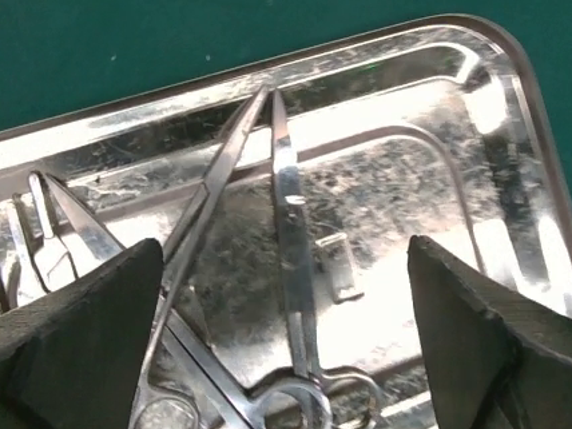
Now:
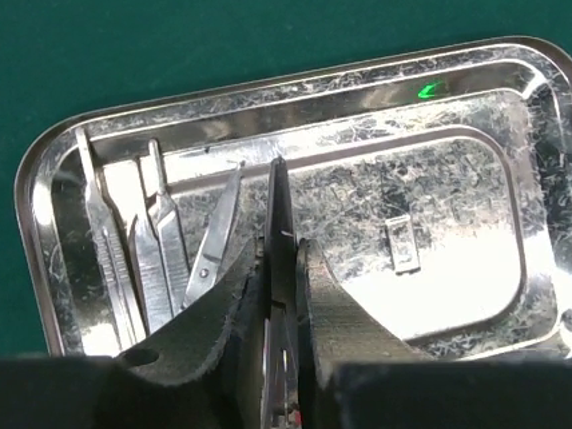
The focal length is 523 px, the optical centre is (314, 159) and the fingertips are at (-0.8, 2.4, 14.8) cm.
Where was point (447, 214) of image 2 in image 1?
[388, 227]
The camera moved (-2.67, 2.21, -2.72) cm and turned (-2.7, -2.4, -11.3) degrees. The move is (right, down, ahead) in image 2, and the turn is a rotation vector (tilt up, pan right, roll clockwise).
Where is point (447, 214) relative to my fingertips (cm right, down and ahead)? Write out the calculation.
Match in image 1: (388, 227)
Lens distortion: small
Without the rotation = (388, 227) rotated by (2.7, 2.4, 11.3) degrees = (397, 218)
Shift in x = 397 − 447 = -50 px
Pixels from centre = 397 − 314 = 83 px
Depth = (focal length × move right − pixels from centre × move ahead) / shift = (523 × (-2.67) − 83 × (-2.72)) / (-50) = (-1396.41 − (-225.76)) / (-50) = -1170.65 / (-50) = 23.4 cm
Right of the camera = (x − centre x) × depth / focal length = (447 − 314) × 23.4 / 523 = 6.0 cm
Down from the camera = (y − centre y) × depth / focal length = (214 − 159) × 23.4 / 523 = 2.5 cm
From the fingertips = (right, down, depth) − fingertips = (6.0, 2.5, 23.4) − (-0.8, 2.4, 14.8) = (6.8, 0.1, 8.6) cm
Between the fingers? no
